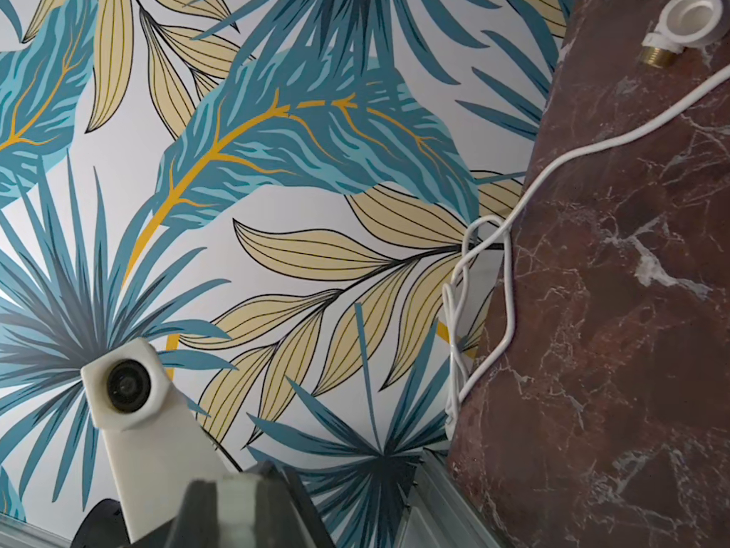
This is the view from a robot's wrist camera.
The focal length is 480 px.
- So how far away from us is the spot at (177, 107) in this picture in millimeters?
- About 614 millimeters
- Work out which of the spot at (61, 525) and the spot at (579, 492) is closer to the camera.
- The spot at (579, 492)
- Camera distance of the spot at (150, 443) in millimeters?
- About 194 millimeters
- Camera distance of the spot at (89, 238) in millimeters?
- About 599 millimeters
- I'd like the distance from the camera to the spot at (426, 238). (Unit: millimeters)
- About 698 millimeters
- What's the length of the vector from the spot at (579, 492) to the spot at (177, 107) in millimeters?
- About 580 millimeters
